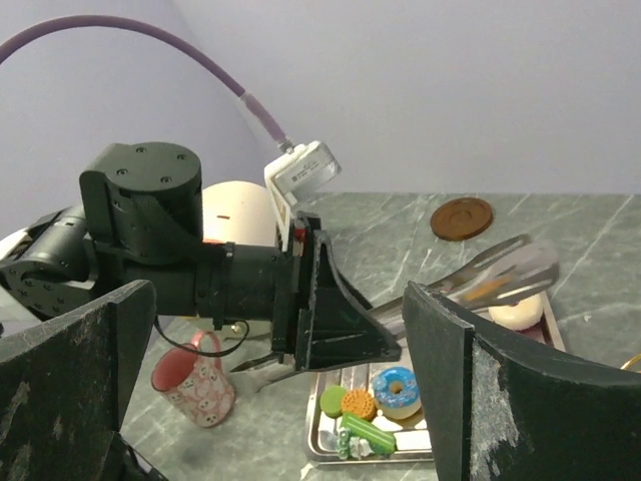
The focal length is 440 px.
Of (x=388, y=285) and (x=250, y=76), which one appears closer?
(x=388, y=285)

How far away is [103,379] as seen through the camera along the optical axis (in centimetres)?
10.8

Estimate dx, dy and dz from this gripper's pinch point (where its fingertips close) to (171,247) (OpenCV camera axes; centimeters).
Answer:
(-7.8, -1.4, 11.8)

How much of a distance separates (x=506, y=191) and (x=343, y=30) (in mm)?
426

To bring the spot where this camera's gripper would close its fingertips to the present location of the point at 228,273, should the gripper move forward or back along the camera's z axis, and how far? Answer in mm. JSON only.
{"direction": "forward", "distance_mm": 150}

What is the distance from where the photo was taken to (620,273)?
614 mm

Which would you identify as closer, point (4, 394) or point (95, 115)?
point (4, 394)

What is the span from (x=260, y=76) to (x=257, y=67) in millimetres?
21

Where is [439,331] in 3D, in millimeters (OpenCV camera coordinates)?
(30, 23, 113)

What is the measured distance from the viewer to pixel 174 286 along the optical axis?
291mm

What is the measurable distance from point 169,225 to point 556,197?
28.25 inches

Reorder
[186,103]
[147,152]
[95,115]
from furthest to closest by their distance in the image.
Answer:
[186,103]
[95,115]
[147,152]

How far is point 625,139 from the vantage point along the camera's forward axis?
66.8 cm

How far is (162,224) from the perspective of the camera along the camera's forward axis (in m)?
0.25

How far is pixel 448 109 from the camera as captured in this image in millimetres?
790

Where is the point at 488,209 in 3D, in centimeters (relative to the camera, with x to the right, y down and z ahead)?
(30.2, -5.5, 80.3)

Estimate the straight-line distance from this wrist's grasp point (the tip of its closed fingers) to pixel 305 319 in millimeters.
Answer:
150

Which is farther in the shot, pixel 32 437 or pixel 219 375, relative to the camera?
pixel 219 375

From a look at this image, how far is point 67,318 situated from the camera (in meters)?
0.10

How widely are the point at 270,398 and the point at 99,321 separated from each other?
637mm

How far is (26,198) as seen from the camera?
746mm

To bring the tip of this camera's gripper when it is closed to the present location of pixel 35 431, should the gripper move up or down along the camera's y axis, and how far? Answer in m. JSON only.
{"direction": "down", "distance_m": 0.019}

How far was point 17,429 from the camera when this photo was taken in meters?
0.07

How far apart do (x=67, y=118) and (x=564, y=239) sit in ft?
2.94

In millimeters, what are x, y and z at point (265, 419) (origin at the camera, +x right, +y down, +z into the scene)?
(-86, 277, 670)

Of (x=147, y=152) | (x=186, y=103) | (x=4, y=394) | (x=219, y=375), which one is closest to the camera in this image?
(x=4, y=394)

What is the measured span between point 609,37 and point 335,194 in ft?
2.03
